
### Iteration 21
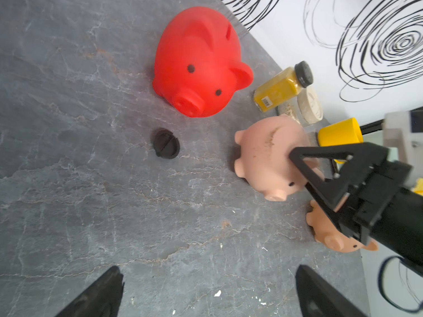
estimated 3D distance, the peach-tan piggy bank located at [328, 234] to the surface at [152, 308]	363 mm

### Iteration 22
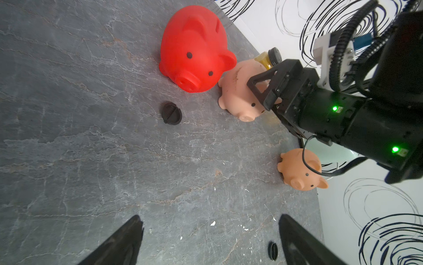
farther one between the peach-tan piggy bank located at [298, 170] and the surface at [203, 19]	The peach-tan piggy bank located at [298, 170]
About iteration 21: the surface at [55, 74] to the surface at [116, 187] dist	118 mm
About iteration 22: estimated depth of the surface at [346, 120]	164 mm
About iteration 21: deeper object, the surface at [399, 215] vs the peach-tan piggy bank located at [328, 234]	The peach-tan piggy bank located at [328, 234]
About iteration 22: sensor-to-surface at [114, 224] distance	171 mm
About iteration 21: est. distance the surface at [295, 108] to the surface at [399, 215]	307 mm
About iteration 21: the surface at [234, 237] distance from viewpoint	281 mm
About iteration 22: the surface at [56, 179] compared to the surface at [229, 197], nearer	The surface at [56, 179]
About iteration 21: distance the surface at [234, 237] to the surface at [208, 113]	175 mm
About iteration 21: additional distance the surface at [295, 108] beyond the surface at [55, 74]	254 mm
